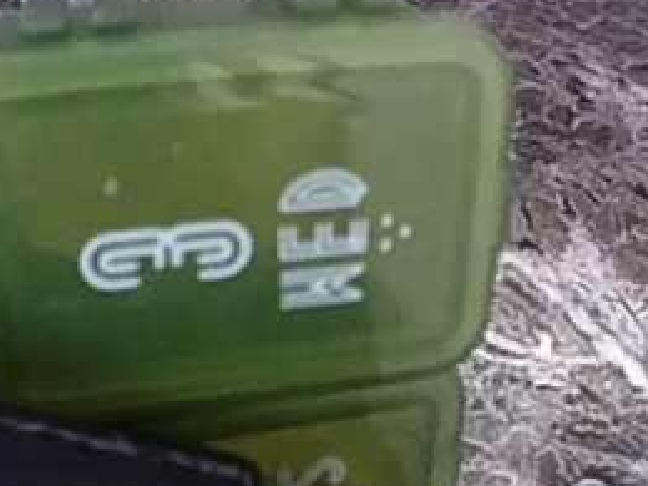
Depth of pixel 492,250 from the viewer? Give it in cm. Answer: 6.7 centimetres
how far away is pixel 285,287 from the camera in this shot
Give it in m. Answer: 0.063 metres
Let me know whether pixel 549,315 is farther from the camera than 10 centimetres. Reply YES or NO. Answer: YES
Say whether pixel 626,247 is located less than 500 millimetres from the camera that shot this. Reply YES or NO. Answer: YES
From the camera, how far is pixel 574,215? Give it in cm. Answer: 22.1 centimetres
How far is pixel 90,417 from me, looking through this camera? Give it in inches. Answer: 2.5 inches
